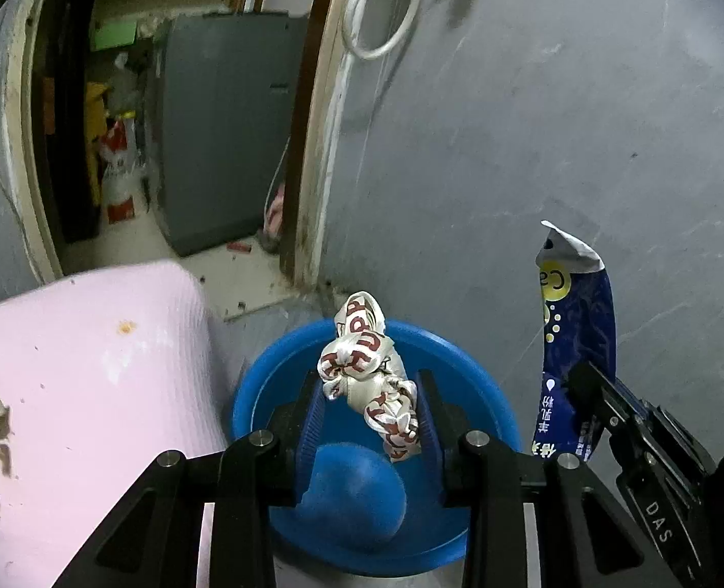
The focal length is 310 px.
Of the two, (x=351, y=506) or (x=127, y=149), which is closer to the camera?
(x=351, y=506)

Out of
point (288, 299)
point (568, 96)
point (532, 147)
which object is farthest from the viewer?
point (288, 299)

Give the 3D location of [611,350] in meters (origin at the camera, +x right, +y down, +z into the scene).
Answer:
(0.114, 0.025, 0.109)

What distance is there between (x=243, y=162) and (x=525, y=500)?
1.110 m

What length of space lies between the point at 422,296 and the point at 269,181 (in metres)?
0.707

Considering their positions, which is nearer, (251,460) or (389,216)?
(251,460)

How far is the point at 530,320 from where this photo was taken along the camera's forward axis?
54.1 cm

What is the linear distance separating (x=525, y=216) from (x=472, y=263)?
15.9cm

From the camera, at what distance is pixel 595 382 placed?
4.45 inches

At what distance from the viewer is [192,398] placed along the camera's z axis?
15.8 centimetres

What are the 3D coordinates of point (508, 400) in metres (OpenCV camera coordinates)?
(0.330, 0.238, 0.623)

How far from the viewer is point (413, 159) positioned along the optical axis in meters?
0.654

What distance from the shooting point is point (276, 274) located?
1.047m

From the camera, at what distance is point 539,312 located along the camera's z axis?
521 mm

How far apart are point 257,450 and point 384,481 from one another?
42.5cm

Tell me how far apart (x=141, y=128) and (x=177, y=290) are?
141.5cm

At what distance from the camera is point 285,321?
901 millimetres

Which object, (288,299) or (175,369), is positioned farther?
(288,299)

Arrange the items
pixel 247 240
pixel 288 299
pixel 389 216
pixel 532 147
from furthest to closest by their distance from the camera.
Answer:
pixel 247 240 → pixel 288 299 → pixel 389 216 → pixel 532 147

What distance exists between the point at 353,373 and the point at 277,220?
1055 millimetres

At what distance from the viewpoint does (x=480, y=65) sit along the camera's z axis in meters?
0.443

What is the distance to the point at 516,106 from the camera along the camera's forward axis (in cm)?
43.0

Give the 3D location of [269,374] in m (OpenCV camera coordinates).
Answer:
(-0.085, 0.073, 0.271)
